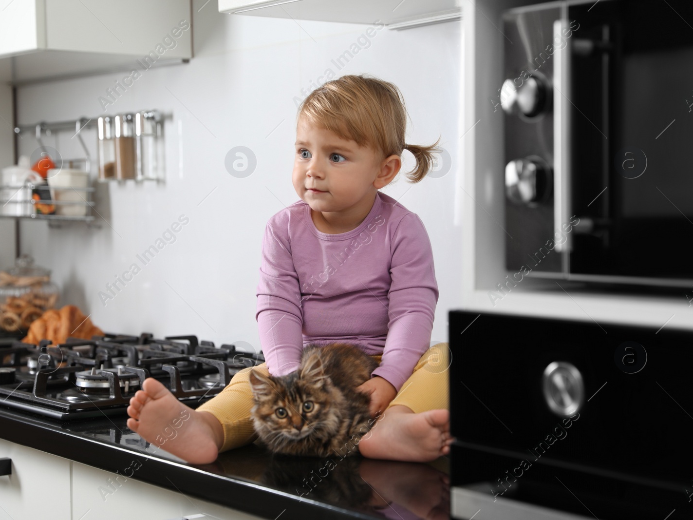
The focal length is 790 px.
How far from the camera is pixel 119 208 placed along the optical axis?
6.42 ft

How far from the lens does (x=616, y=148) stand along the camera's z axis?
655 millimetres

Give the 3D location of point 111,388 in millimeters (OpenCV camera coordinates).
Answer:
(-367, 200, 1237)

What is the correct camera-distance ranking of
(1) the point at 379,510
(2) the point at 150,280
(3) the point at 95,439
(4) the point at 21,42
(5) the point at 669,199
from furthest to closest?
(2) the point at 150,280 → (4) the point at 21,42 → (3) the point at 95,439 → (1) the point at 379,510 → (5) the point at 669,199

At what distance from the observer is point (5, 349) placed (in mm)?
1611

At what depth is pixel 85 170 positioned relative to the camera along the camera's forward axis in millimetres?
2027

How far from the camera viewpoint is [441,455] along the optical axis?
3.04 ft

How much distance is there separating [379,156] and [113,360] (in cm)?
72

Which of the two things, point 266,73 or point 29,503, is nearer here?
point 29,503

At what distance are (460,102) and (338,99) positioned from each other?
0.33 m

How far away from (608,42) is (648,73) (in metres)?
0.04

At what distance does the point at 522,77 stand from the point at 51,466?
854 mm

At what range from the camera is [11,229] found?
2274 mm

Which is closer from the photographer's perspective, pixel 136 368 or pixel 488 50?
pixel 488 50

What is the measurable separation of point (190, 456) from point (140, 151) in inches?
43.6

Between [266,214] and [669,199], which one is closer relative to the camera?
[669,199]

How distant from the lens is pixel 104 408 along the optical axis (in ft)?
3.91

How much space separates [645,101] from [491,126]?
0.14 m

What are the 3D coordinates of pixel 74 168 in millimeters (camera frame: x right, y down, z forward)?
(-707, -237, 2053)

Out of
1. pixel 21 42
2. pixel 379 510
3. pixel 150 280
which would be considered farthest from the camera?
pixel 150 280

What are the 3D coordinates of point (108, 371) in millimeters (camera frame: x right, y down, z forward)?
(-387, 181, 1287)

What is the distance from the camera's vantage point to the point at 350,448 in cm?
95

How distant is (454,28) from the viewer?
4.30ft
